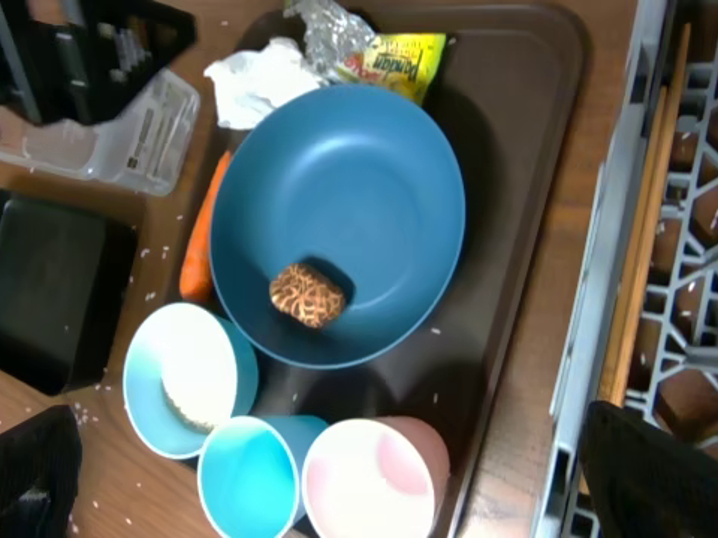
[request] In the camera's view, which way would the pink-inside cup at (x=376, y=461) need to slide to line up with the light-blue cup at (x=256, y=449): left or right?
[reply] left
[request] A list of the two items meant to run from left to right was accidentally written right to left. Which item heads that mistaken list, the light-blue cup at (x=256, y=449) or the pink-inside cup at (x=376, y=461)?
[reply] the pink-inside cup
